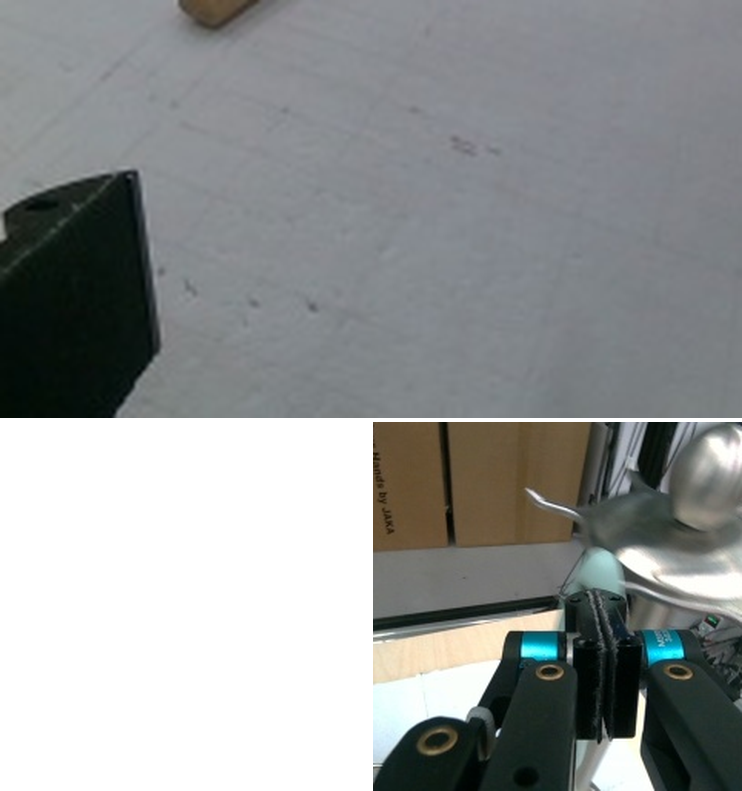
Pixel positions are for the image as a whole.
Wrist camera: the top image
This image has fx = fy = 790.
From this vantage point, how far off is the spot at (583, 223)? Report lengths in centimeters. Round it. About 23 centimeters.
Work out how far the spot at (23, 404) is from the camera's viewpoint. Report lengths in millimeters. Estimated at 74 millimeters.
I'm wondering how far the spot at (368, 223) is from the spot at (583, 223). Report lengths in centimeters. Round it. About 6 centimeters.
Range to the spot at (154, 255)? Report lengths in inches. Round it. Somewhere near 8 inches.
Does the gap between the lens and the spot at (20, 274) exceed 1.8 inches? Yes
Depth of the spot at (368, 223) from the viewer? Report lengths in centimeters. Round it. Maybe 22 centimeters.
